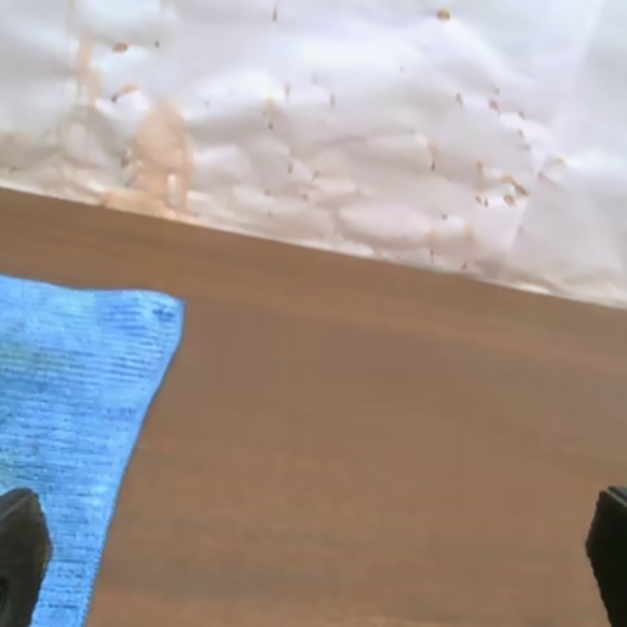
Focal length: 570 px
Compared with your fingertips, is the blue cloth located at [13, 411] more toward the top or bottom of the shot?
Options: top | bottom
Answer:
top
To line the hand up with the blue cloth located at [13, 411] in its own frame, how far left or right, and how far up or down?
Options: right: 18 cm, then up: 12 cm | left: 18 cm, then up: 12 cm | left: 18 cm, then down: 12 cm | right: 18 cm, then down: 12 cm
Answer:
left: 18 cm, then down: 12 cm
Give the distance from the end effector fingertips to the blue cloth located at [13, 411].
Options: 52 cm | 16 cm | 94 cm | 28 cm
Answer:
28 cm
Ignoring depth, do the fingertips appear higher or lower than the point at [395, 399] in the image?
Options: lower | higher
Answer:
lower
